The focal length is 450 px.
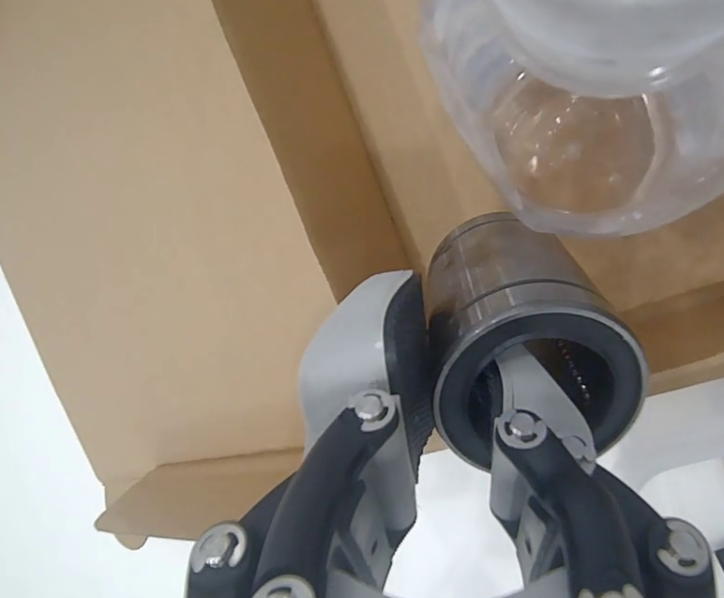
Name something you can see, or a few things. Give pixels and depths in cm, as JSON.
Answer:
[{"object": "box", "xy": [138, 125], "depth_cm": 21.8}, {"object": "dark metal linear bearing", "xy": [512, 322], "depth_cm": 10.8}]

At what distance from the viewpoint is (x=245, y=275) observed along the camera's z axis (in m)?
0.200

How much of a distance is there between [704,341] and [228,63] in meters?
0.199

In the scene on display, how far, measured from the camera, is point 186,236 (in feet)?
0.712

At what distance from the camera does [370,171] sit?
0.720 ft

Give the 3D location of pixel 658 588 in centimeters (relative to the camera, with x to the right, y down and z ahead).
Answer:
(4.5, 4.4, 5.9)

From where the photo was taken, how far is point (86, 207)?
0.867 feet

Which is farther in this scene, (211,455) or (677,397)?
(211,455)

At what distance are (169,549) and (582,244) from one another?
0.350 m

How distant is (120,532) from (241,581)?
0.680 ft

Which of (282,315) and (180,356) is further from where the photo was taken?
(180,356)

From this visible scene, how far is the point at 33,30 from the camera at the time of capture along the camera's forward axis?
0.255m

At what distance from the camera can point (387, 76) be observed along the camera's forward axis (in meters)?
0.215

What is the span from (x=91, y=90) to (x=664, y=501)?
0.344 metres

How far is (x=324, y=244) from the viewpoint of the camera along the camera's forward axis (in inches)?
7.07

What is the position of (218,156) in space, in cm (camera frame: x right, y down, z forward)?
(-5.6, -5.6, 19.1)

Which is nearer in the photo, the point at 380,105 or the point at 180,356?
the point at 380,105

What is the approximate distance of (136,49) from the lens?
0.205 m
